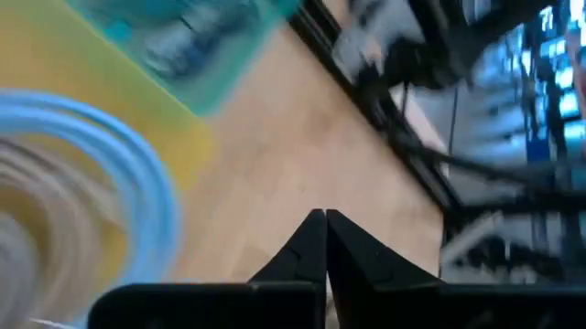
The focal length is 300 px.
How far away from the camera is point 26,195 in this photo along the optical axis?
17.9 centimetres

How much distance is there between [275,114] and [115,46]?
17.7 cm

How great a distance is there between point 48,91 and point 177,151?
0.329 feet

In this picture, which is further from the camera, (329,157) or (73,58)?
(329,157)

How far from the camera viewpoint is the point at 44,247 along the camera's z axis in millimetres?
181

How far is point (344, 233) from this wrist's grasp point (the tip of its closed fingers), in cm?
2.6

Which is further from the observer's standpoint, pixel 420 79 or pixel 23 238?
pixel 420 79

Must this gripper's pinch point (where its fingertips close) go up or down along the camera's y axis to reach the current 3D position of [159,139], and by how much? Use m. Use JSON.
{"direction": "up", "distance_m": 0.044}

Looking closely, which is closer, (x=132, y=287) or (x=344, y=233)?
(x=132, y=287)

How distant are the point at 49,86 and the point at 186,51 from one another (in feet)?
0.381

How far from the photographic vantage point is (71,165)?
196mm

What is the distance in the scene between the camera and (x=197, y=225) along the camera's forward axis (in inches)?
10.72

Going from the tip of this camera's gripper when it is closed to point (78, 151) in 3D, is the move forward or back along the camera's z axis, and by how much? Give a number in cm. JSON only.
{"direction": "forward", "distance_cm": 8.8}

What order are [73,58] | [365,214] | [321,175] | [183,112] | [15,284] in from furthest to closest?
[365,214]
[321,175]
[183,112]
[73,58]
[15,284]

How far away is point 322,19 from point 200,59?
228mm

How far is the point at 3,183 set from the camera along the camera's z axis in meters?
0.173

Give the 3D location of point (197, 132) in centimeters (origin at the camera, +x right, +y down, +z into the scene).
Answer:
(-9.6, -3.4, 29.0)

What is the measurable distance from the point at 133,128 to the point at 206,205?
3.66 inches

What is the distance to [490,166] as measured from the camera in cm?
51.4

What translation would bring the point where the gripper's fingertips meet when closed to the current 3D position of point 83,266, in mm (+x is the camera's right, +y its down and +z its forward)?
(-150, 46, 83)

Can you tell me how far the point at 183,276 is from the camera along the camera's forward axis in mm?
255

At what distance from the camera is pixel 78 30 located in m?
0.232

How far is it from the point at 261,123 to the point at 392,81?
23.1cm

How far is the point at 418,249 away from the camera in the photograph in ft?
1.782

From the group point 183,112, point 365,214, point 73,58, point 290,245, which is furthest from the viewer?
point 365,214

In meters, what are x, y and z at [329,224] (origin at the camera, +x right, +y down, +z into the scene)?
(0.010, 0.017, 0.091)

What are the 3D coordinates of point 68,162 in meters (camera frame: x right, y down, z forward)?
(-0.150, -0.004, 0.194)
